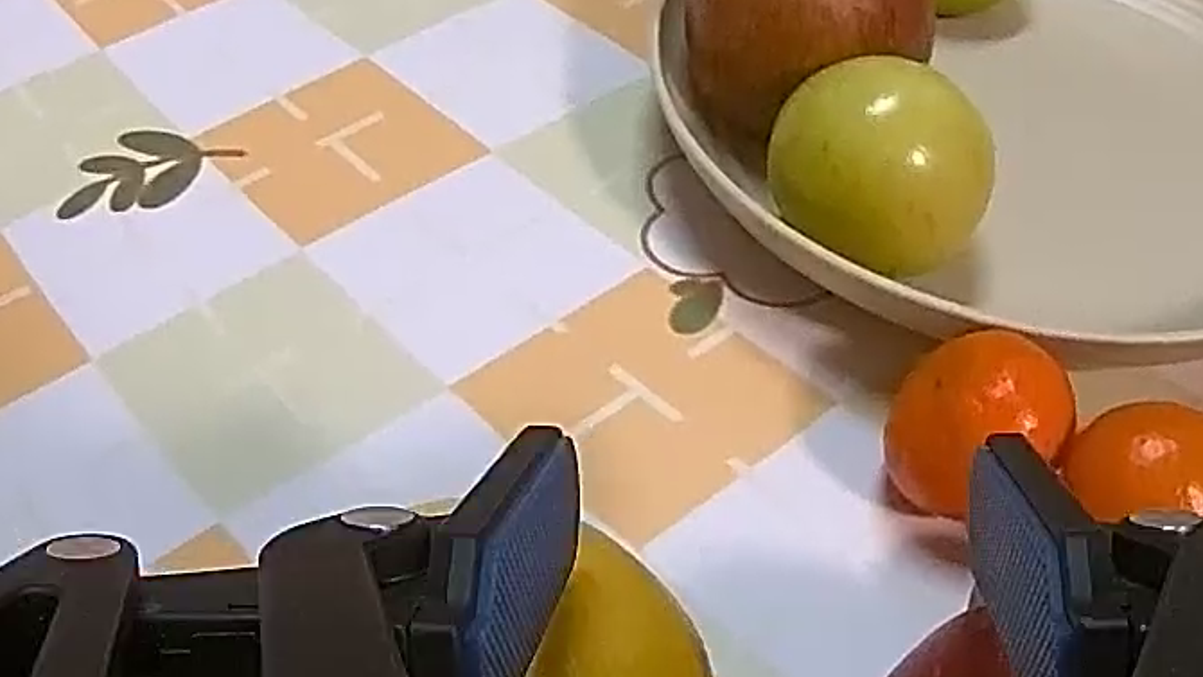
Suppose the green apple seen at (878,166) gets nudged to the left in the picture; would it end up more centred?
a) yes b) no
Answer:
a) yes
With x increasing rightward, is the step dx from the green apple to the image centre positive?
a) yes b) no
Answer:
b) no
